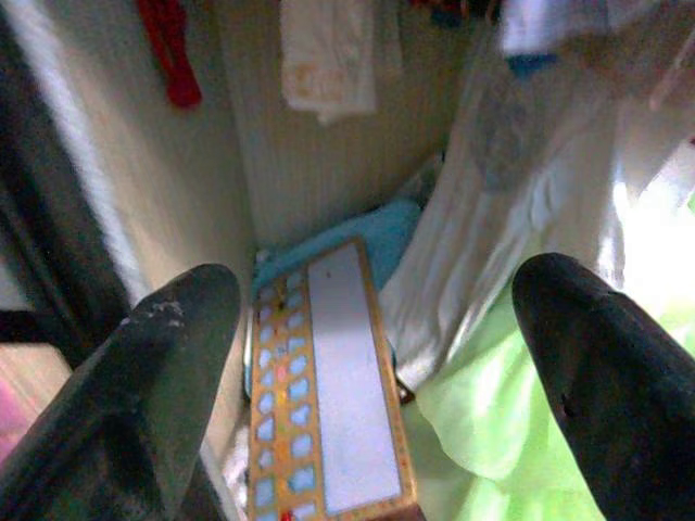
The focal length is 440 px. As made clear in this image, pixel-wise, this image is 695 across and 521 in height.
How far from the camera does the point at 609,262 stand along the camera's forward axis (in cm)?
29.4

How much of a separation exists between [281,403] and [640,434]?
53.4cm

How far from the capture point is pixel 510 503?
344 millimetres

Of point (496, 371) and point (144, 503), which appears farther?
point (496, 371)

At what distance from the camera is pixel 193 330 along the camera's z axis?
2.82 inches

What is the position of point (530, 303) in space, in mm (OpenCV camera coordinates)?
(38, 9, 93)

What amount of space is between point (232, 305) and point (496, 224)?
36.7 cm

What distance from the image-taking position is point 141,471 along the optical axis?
61 millimetres

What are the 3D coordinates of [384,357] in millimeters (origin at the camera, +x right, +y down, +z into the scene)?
(41, 119, 536)

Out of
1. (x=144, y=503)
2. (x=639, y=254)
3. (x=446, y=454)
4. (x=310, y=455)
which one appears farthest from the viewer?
(x=310, y=455)

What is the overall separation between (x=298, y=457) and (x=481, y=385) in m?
0.234

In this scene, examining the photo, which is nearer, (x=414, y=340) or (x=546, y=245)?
(x=546, y=245)

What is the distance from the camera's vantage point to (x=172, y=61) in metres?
0.398

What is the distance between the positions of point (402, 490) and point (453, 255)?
24.2 cm

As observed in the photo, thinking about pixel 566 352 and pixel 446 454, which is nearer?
pixel 566 352

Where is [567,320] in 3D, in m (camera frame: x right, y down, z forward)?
(0.039, 0.011, 0.079)

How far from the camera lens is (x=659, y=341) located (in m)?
0.065

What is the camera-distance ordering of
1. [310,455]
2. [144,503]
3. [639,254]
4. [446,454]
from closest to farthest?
1. [144,503]
2. [639,254]
3. [446,454]
4. [310,455]

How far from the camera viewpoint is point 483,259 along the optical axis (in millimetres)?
430

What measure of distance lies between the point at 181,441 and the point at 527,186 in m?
0.373

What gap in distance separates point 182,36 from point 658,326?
462 millimetres

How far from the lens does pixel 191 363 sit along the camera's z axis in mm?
71

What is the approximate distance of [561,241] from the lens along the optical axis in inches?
13.60
